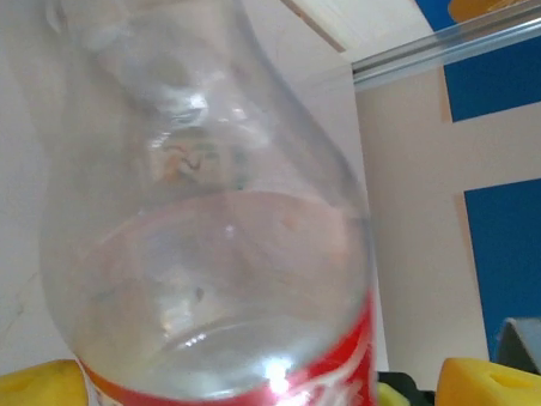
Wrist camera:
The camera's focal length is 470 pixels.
The estimated depth of the spot at pixel column 480, row 350 from the camera is 69 cm.
The estimated depth of the spot at pixel column 371, row 170 from the camera is 81 cm.
The estimated depth of the spot at pixel column 6, row 248 from the camera is 24 cm.
The estimated depth of the spot at pixel column 421, row 44 from the camera is 76 cm.
The estimated depth of the spot at pixel column 350, row 203 from the camera is 67 cm.
The estimated depth of the spot at pixel column 431, row 374 from the camera is 72 cm.
